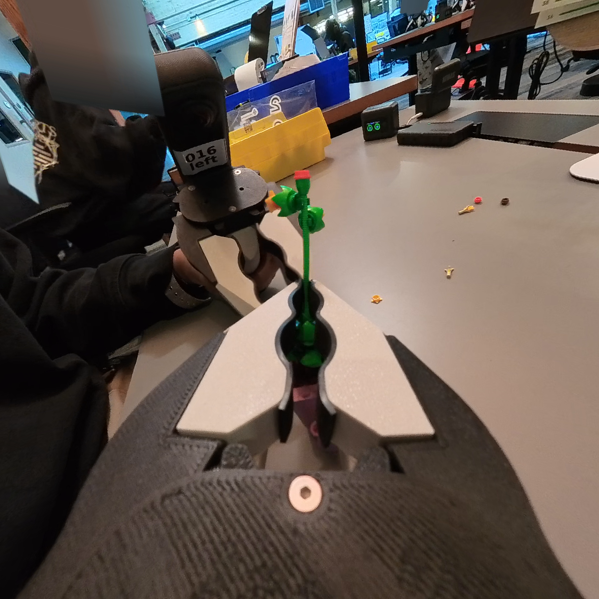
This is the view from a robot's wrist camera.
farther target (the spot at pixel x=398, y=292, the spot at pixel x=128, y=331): The spot at pixel x=128, y=331
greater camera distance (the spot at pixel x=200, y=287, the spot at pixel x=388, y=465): The spot at pixel x=200, y=287
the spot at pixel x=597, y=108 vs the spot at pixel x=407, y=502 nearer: The spot at pixel x=407, y=502
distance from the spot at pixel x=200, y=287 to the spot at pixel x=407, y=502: 30 centimeters
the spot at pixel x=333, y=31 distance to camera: 388 centimeters
